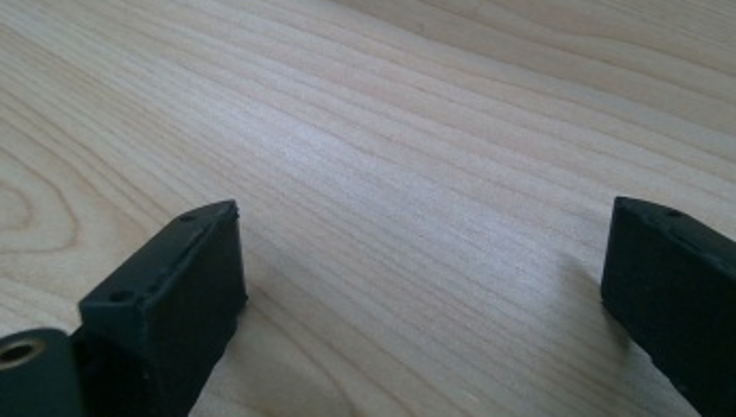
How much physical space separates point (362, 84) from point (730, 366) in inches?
4.02

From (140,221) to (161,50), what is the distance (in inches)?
2.23

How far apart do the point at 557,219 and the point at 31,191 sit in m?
0.13

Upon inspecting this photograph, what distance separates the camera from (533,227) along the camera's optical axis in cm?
10.9

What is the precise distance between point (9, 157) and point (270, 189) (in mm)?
68

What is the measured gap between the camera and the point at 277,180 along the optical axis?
0.382 ft

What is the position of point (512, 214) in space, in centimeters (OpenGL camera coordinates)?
(3.5, -0.1, -11.0)

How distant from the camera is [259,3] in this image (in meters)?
0.15

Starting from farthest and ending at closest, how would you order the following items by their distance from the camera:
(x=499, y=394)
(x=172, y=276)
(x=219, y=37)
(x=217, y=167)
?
(x=219, y=37)
(x=217, y=167)
(x=499, y=394)
(x=172, y=276)

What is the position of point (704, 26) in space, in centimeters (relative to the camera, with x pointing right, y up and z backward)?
(10.5, 5.7, -13.8)

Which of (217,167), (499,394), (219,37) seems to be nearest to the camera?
(499,394)

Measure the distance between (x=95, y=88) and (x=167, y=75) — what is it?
2.0cm

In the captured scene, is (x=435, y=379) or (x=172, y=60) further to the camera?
(x=172, y=60)

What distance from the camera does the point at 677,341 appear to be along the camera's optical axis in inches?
2.74

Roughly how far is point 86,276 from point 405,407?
75mm

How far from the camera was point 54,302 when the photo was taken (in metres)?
0.10

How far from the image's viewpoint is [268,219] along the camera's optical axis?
0.11 m

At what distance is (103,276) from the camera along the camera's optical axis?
0.345ft

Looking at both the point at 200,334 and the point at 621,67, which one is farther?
the point at 621,67

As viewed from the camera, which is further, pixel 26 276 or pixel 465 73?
pixel 465 73

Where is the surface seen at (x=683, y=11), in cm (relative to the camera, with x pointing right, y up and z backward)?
(10.0, 6.3, -14.1)

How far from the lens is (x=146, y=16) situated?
14.4 centimetres

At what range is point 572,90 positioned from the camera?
12.7 cm
